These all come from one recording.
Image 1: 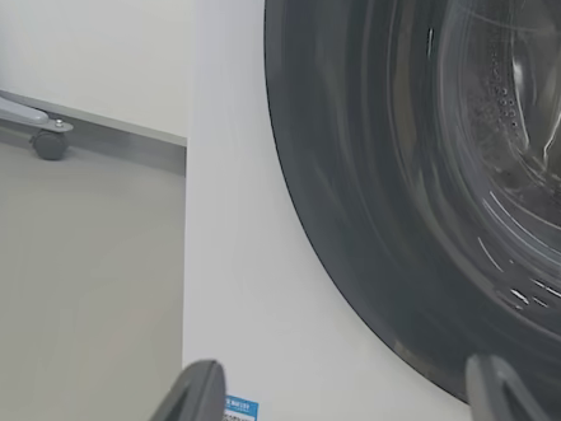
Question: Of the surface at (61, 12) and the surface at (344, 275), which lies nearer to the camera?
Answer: The surface at (344, 275).

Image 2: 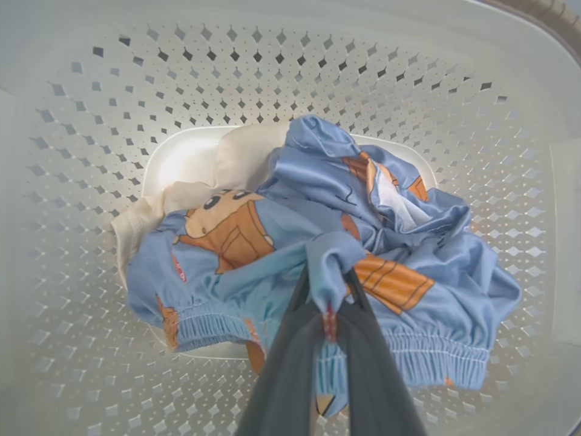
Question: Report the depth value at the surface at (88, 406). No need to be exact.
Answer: The surface at (88, 406) sits about 13 cm away.

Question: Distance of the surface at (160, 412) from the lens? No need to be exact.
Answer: About 15 cm.

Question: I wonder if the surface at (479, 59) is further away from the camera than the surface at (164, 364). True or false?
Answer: false

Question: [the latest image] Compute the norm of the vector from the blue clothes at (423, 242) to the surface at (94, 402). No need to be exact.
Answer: About 16 cm apart.

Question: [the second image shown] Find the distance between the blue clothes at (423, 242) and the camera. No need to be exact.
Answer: The blue clothes at (423, 242) sits about 14 cm away.

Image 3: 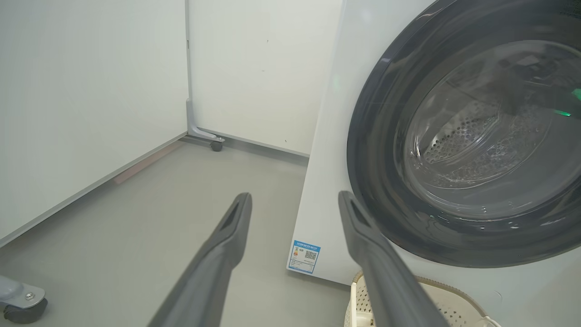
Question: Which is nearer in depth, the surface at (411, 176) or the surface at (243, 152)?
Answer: That's the surface at (411, 176).

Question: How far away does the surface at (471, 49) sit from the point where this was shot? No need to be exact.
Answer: It's about 26 cm away.

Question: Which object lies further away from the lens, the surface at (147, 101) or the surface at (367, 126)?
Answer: The surface at (147, 101), it's more distant.

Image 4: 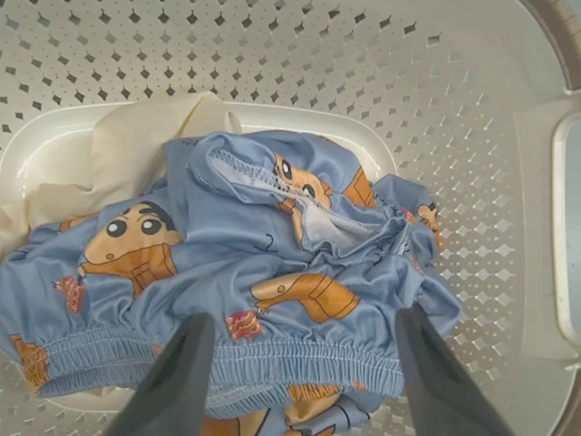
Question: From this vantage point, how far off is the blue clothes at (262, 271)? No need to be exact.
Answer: The depth is 17 cm.

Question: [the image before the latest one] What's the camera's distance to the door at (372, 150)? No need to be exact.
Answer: Approximately 33 cm.

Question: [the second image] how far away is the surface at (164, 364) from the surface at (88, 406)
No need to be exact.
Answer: roughly 5 cm

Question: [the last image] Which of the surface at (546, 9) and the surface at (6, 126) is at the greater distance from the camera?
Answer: Looks like the surface at (6, 126).

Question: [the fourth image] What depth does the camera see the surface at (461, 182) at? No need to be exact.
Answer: About 23 cm from the camera.

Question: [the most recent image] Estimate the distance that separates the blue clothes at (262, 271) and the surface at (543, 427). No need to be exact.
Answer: About 12 cm apart.

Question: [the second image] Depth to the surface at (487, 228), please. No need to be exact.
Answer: It's about 18 cm away.

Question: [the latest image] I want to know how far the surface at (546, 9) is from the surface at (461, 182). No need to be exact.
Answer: Looks like 9 cm.

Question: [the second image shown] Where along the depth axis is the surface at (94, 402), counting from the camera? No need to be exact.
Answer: Maybe 14 cm.

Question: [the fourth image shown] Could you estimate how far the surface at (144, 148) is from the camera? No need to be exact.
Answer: Looks like 21 cm.

